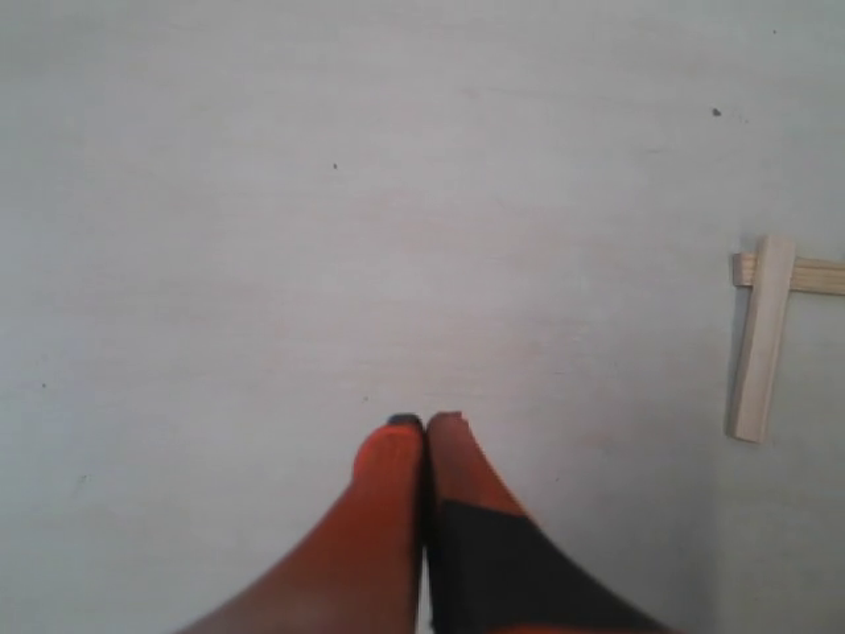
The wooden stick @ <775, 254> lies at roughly 36 cm from the camera.
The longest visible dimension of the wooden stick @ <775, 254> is 11 cm.
